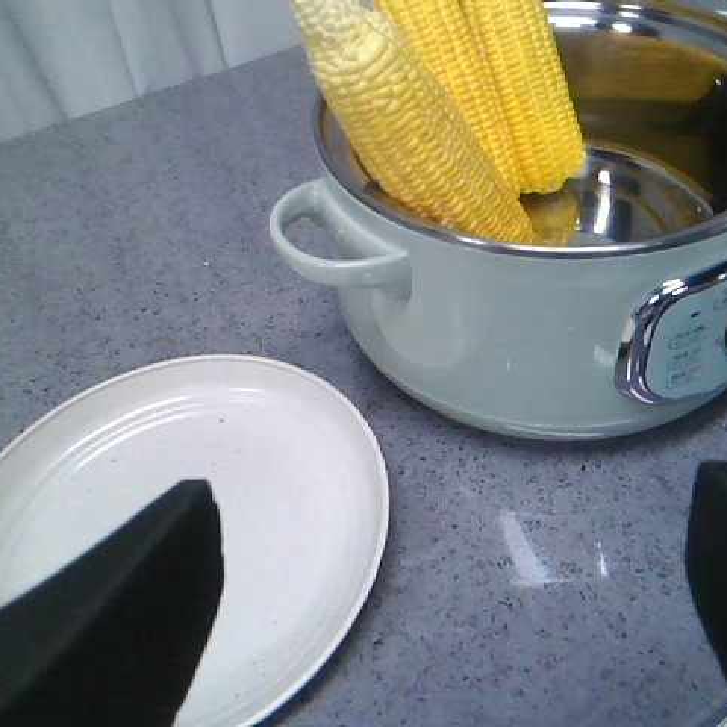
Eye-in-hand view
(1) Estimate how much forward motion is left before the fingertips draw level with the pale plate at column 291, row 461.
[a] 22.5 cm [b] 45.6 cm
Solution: a
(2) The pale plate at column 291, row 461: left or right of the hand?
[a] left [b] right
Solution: a
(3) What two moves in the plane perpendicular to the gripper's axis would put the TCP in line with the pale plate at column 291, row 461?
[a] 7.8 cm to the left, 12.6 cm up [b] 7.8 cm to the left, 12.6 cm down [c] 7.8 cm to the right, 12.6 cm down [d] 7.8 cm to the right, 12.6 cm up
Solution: b
